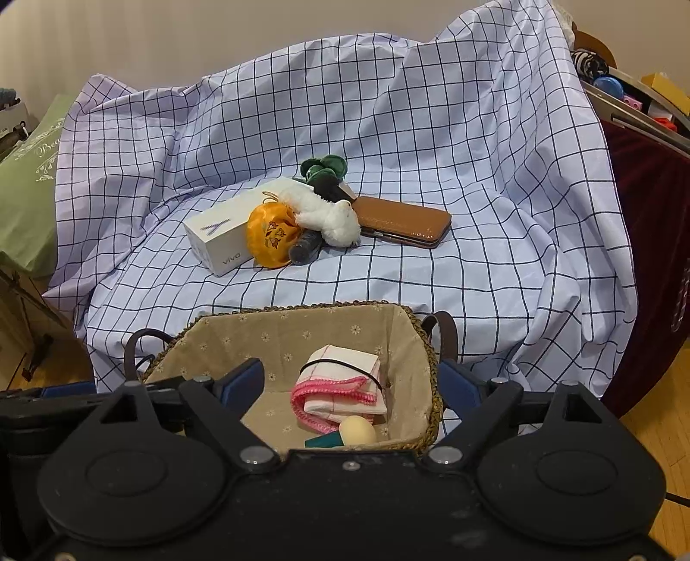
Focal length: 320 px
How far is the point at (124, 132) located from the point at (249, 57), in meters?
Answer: 0.303 m
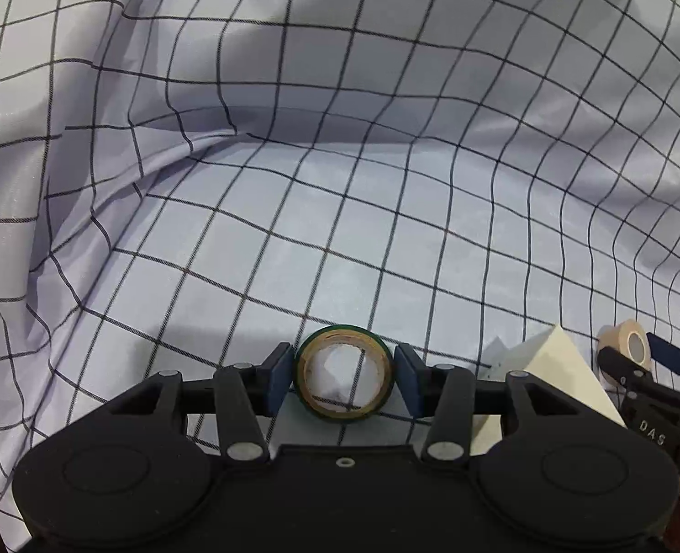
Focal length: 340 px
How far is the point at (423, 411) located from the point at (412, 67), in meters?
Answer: 0.179 m
